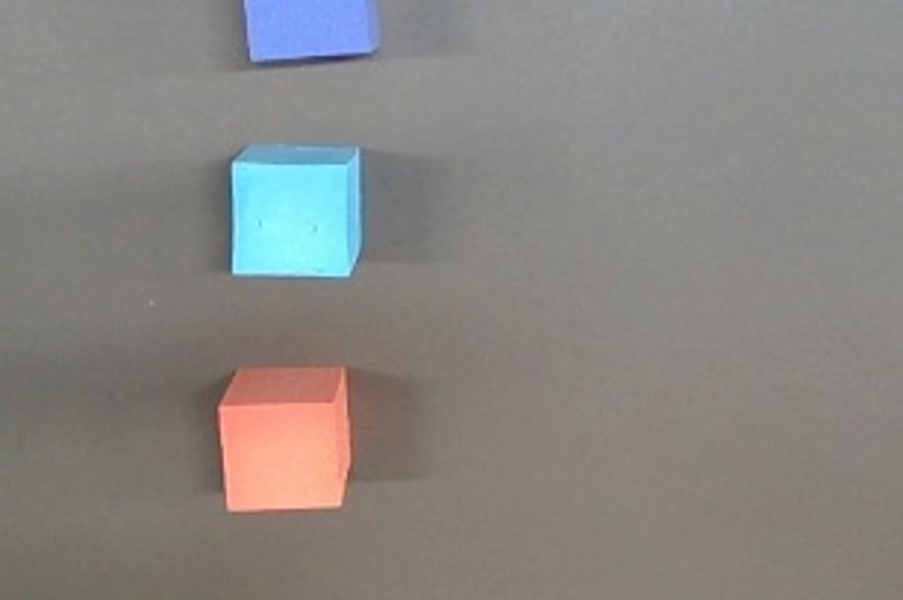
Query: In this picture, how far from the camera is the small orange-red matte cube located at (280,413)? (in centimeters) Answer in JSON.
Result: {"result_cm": 59.9}
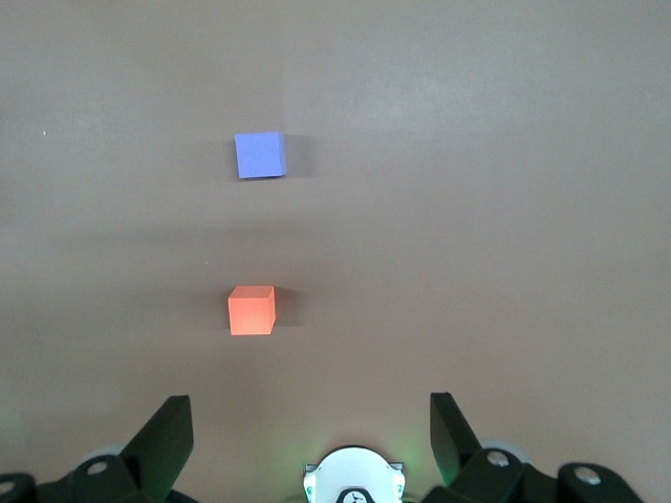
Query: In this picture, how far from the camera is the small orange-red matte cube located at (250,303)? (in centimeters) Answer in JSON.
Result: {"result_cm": 61.4}
